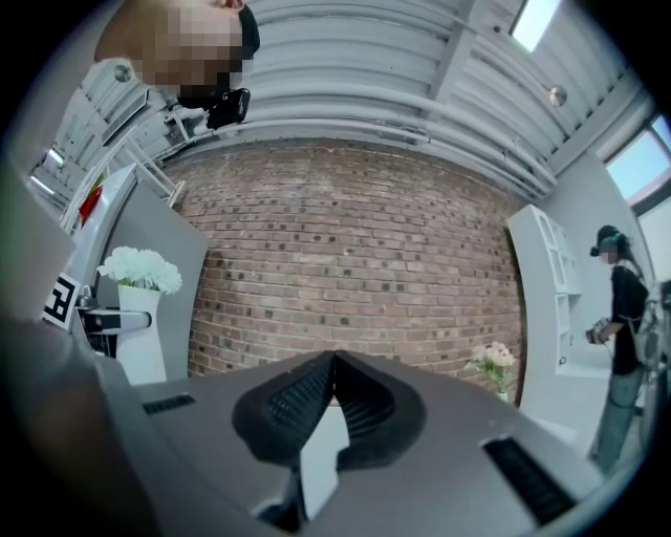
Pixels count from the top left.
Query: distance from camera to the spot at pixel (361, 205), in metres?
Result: 0.913 m.
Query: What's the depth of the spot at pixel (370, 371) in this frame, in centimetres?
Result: 7.5 cm.
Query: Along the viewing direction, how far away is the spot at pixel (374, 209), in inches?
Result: 35.8 in.
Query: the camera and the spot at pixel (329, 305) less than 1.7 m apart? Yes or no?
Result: Yes.
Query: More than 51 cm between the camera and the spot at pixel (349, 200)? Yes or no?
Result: Yes.
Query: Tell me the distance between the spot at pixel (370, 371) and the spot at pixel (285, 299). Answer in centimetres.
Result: 71.7 cm.
